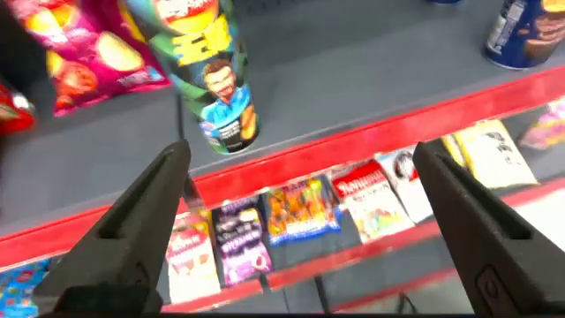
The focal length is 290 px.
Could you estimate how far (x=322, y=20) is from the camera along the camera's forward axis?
445 millimetres

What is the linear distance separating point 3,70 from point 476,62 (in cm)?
68.8

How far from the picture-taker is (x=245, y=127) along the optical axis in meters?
0.288

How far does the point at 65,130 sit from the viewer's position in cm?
39.0

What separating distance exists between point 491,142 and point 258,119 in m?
0.677

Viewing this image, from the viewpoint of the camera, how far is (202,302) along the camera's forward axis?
2.092ft

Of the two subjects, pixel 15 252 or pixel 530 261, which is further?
pixel 15 252

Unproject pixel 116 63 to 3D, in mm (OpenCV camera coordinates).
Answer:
(-216, -133, 369)

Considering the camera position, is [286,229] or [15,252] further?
[286,229]

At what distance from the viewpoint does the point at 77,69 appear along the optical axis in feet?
1.189

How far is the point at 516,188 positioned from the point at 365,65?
1.863 ft

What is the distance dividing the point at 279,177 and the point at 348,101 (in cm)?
11.8

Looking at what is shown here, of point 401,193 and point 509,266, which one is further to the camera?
point 401,193

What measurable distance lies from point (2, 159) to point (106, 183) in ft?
0.622

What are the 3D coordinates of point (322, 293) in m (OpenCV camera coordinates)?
(0.132, 0.431, 0.963)

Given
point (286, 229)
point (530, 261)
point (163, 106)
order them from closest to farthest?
point (530, 261), point (163, 106), point (286, 229)

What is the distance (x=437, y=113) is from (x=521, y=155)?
597 millimetres

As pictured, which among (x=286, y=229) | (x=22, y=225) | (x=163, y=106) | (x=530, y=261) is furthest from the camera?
(x=286, y=229)

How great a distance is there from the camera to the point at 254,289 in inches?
25.48

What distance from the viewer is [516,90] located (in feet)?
1.016

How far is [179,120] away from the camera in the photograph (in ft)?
1.182

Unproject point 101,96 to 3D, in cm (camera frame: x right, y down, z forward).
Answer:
(-25.6, -9.6, 39.9)

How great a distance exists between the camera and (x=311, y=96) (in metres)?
0.344
